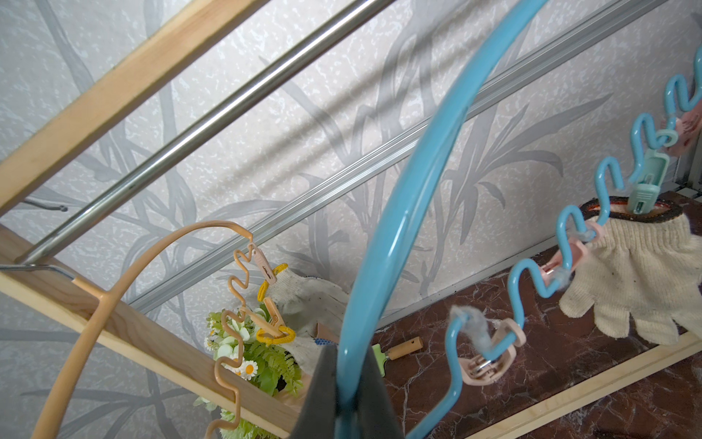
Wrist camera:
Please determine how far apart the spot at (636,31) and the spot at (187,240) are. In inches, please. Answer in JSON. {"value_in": 33.4}
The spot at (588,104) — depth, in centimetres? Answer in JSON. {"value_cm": 44.7}
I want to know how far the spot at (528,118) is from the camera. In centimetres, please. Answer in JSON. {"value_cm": 44.7}
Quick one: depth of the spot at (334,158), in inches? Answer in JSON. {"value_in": 17.3}
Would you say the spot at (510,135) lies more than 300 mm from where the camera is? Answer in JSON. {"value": true}
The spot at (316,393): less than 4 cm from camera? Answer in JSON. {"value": false}
